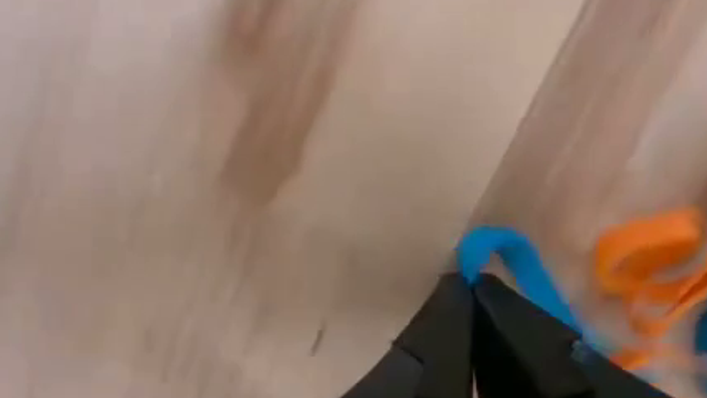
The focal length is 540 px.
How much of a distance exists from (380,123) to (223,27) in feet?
0.105

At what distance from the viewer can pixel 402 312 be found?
111 millimetres

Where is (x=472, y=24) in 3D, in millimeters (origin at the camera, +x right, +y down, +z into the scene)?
(22, -33, 99)

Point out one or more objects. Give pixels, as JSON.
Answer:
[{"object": "blue band", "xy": [518, 271]}]

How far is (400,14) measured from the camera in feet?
0.320

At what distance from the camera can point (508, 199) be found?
10.8cm

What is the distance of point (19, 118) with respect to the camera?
0.311 ft

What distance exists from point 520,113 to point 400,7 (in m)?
0.031

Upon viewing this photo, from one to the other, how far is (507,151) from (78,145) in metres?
0.078

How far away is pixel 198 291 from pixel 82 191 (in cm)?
2.7

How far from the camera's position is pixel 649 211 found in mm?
113

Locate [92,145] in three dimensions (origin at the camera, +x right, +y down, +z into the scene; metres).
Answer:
(-0.044, -0.009, 0.097)

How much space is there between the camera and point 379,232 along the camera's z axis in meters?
0.107

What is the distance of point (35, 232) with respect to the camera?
9.9 cm

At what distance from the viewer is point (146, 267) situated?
4.06 inches
